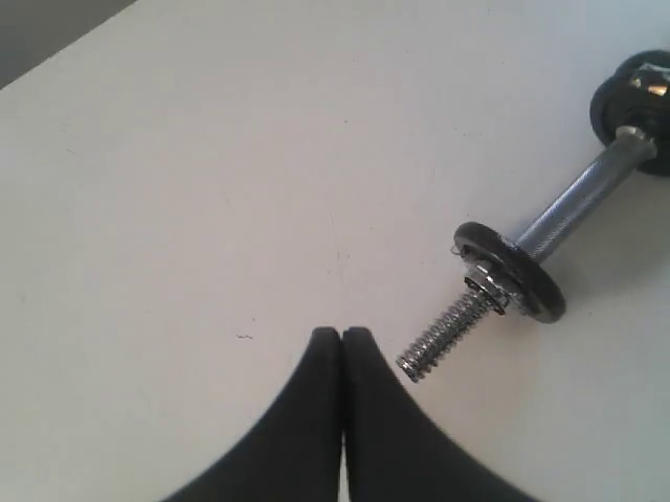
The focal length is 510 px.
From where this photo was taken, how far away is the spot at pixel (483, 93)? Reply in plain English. Around 48.2 cm.
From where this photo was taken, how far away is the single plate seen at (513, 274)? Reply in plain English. Around 33.8 cm.
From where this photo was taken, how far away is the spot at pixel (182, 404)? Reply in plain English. Around 44.2 cm.
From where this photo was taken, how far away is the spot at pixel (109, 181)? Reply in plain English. Around 55.8 cm.
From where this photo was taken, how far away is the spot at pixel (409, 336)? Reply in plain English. Around 41.7 cm.
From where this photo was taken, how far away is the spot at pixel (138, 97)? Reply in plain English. Around 59.4 cm.
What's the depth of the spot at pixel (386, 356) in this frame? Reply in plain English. The camera is 41.5 cm from the spot at pixel (386, 356).
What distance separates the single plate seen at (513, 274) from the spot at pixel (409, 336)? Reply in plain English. My estimate is 11.2 cm.
